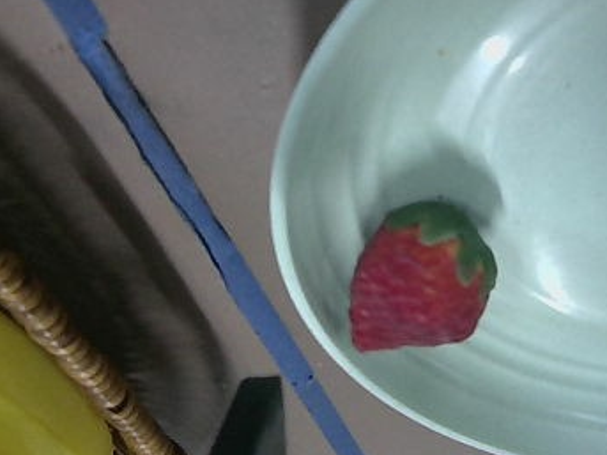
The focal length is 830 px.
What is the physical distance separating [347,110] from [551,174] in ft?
0.160

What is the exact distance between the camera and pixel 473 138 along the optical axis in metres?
0.166

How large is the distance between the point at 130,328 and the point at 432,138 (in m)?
0.123

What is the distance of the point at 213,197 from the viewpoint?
0.662ft

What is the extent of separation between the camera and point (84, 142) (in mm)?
194

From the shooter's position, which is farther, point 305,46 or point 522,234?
point 522,234

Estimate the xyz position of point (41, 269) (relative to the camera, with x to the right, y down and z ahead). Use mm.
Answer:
(-70, 11, 234)

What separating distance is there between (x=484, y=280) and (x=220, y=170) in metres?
0.066

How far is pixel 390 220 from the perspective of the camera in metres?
0.183

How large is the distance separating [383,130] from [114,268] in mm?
99

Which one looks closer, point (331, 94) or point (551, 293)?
point (331, 94)

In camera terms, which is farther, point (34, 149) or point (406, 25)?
point (34, 149)

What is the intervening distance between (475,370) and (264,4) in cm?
11.3

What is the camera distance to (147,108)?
18.3cm

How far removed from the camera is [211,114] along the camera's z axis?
0.594 ft

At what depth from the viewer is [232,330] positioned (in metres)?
0.244

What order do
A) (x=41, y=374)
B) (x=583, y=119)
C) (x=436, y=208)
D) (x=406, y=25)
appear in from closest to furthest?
(x=406, y=25) → (x=583, y=119) → (x=436, y=208) → (x=41, y=374)

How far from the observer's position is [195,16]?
0.533 feet

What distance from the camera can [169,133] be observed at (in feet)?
0.617

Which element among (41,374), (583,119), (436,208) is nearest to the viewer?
(583,119)

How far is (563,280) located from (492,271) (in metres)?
0.021

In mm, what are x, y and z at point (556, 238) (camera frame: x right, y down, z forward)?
(58, 3, 186)

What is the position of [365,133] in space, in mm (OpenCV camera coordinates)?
(12, -18, 161)
